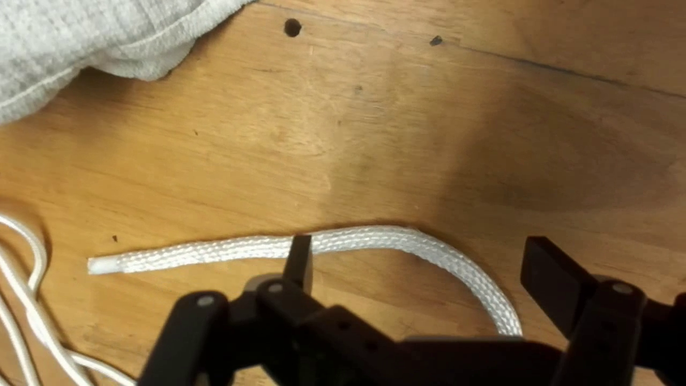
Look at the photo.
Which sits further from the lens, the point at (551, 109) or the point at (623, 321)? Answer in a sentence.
Of the point at (623, 321) and the point at (551, 109), the more distant from the viewpoint is the point at (551, 109).
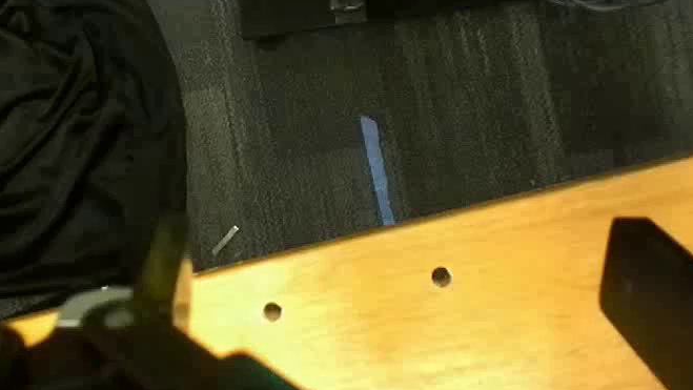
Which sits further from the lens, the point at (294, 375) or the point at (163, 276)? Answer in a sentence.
Of the point at (163, 276) and the point at (294, 375), the more distant from the viewpoint is the point at (294, 375).
